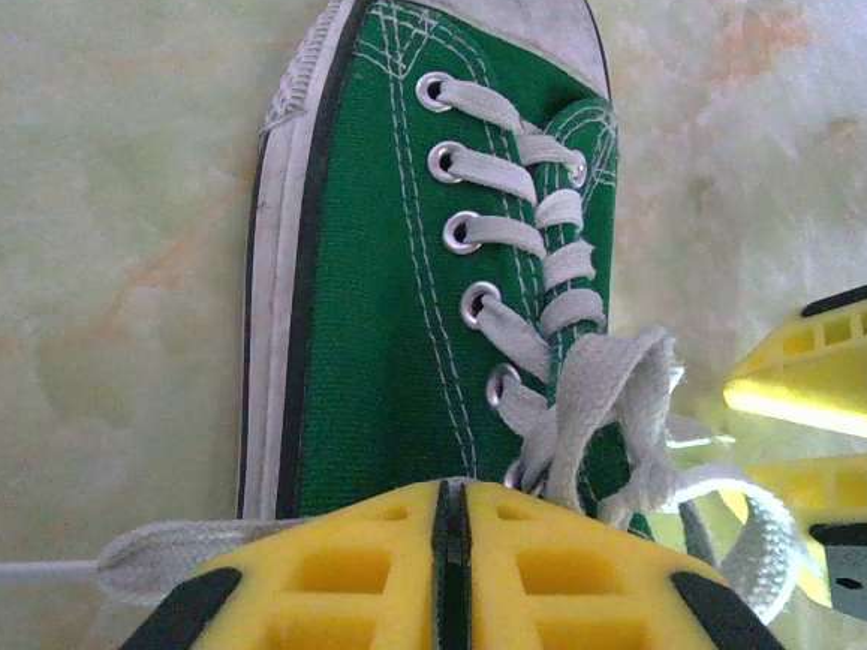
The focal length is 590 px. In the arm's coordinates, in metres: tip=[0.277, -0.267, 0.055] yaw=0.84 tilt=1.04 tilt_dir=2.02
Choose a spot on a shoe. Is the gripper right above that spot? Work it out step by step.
Shoe: at (373, 306)
Where the gripper would land: (454, 474)
Offset right in the image ~ -0.010 m
Offset up in the image ~ 0.031 m
Image right, in the arm's axes = (cos(yaw), sin(yaw)) = (cos(0.84), sin(0.84)) = (0.667, 0.745)
Image up, in the arm's axes = (-sin(yaw), cos(yaw)) = (-0.745, 0.667)
Move = offset right * image right + offset up * image up = -0.010 * (0.667, 0.745) + 0.031 * (-0.745, 0.667) = (-0.030, 0.013) m
Target = tip + move = (0.277, -0.267) + (-0.030, 0.013) = (0.247, -0.254) m
Length of the move = sqrt((-0.030)**2 + 0.013**2) = 0.033 m
Lined up (within 0.02 m)? 0.033 >= 0.02, so no
